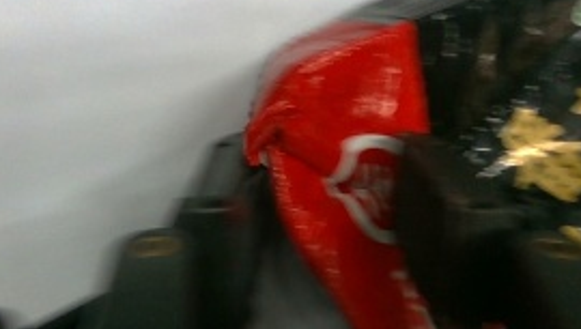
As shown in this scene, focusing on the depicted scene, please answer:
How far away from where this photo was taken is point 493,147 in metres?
0.095

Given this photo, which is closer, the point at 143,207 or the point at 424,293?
the point at 424,293

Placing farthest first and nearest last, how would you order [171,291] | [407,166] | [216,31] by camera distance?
[216,31] → [407,166] → [171,291]

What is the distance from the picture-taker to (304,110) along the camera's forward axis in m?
0.086

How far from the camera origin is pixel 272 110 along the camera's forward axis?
0.085 m

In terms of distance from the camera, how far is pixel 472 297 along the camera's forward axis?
0.238 ft

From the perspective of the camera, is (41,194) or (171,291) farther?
(41,194)

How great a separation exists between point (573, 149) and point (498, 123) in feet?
0.055

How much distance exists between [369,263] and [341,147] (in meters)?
0.022

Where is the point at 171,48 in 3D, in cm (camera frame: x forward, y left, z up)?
(11.5, 3.0, 2.9)

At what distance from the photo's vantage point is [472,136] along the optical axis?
9.4 cm

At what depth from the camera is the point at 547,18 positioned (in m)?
0.099

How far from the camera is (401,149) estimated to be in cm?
8.8

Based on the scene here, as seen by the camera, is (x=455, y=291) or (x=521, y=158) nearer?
(x=455, y=291)

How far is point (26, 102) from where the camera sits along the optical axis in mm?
103

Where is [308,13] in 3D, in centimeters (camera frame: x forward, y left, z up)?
(12.6, -0.5, 4.1)

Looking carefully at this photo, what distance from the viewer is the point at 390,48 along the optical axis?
0.286 ft

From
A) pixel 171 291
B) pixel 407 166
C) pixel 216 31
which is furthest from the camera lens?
pixel 216 31

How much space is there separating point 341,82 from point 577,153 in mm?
52

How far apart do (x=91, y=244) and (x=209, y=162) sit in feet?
0.101

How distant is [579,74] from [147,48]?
3.90 inches

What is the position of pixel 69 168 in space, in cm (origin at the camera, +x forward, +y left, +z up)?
(10.0, 4.8, -0.1)

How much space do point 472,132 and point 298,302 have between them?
4.9 centimetres
